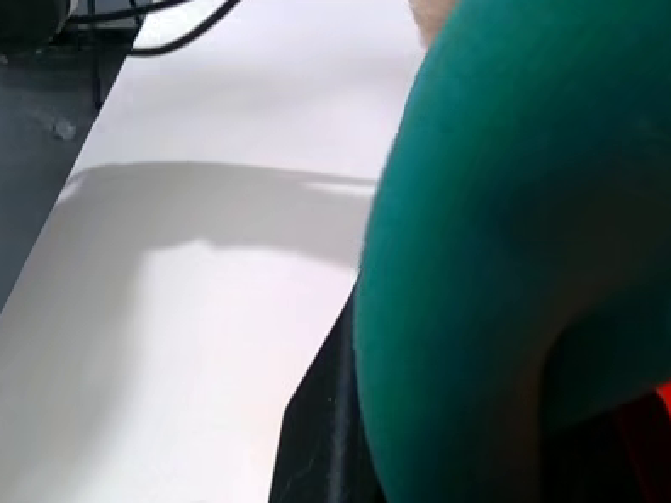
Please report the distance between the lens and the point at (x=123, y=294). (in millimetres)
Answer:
I'd say 342 mm.
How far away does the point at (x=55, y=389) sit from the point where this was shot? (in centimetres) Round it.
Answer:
That's 30 cm.
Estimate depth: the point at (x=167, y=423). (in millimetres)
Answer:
It's about 282 mm away.
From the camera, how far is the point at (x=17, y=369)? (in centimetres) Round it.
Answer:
Close to 31 cm.
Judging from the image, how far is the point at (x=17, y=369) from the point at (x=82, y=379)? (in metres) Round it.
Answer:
Best guess: 0.03 m.
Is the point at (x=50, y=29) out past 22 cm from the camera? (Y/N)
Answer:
Y
